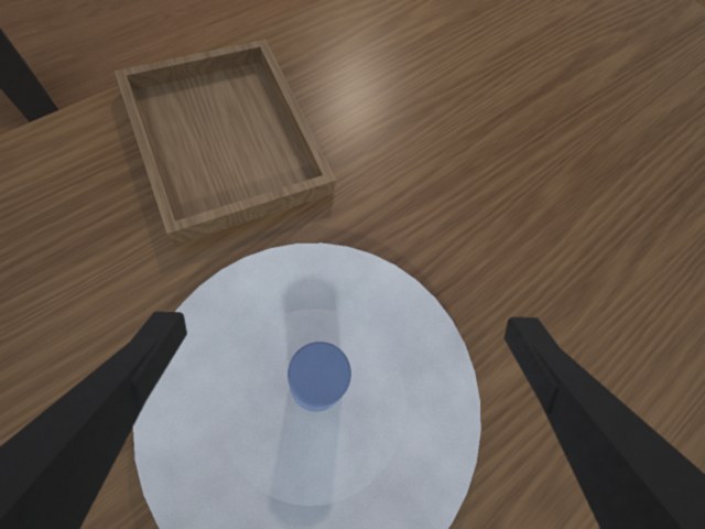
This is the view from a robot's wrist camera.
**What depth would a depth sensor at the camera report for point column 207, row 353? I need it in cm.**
24.7

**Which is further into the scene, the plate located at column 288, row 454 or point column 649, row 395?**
point column 649, row 395

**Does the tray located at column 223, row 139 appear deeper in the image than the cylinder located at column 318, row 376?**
Yes.

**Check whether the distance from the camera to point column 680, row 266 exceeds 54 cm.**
No.

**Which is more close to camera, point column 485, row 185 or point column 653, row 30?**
point column 485, row 185

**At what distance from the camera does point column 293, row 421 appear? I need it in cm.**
24.3

